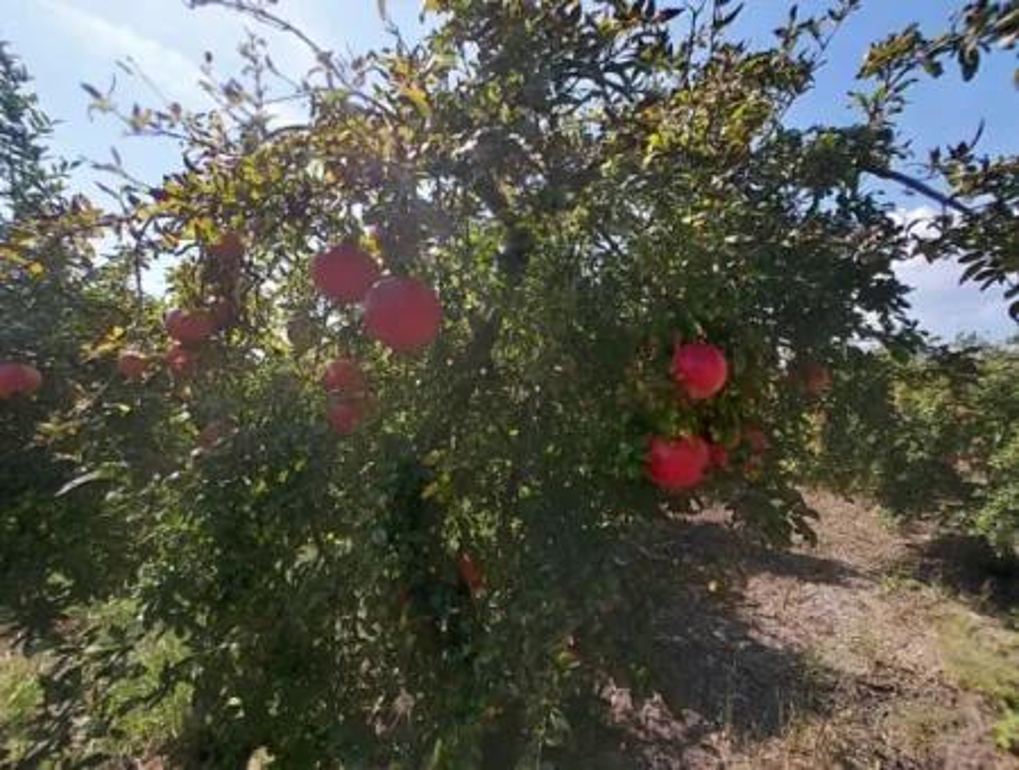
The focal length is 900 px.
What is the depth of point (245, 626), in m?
1.135
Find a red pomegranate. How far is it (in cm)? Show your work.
Pixel: (404, 313)
Edge pixels: (365, 297), (438, 331)
Size in the image = √((438 − 365)² + (331 − 297)²) = 81 px
True size ≈ 9.5 cm
Distance = focal length × true size / size in the image = 900 × 9.5 / 81 = 105.6 cm
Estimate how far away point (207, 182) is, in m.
1.121
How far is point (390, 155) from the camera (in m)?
1.010
